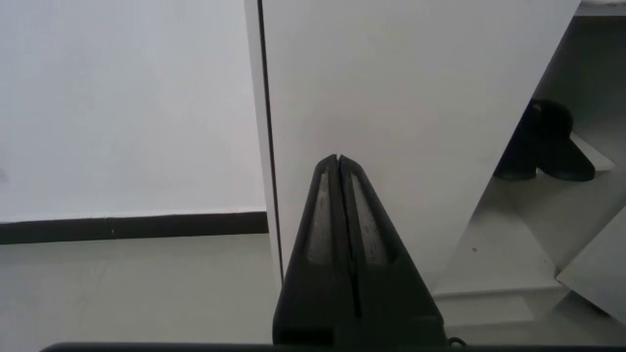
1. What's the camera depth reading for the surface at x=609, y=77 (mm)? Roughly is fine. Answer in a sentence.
Looking through the camera, the surface at x=609, y=77 is about 410 mm away.
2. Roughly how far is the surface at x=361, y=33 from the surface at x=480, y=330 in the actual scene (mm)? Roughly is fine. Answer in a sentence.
The distance from the surface at x=361, y=33 to the surface at x=480, y=330 is 565 mm.
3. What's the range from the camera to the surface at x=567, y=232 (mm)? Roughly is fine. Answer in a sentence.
The estimated depth of the surface at x=567, y=232 from the camera is 478 mm.
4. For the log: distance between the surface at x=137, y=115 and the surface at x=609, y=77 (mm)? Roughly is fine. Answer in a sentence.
The surface at x=137, y=115 and the surface at x=609, y=77 are 671 mm apart.
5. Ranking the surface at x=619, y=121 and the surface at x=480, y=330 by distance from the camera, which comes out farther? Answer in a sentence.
Checking the surface at x=619, y=121 against the surface at x=480, y=330, the farther from the camera turns out to be the surface at x=480, y=330.
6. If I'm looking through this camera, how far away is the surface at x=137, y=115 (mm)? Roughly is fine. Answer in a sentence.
In this image, the depth of the surface at x=137, y=115 is roughly 506 mm.
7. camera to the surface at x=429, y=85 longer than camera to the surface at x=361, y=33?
yes
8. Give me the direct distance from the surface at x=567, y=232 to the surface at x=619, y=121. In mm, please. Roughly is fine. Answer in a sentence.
The Euclidean distance from the surface at x=567, y=232 to the surface at x=619, y=121 measures 172 mm.
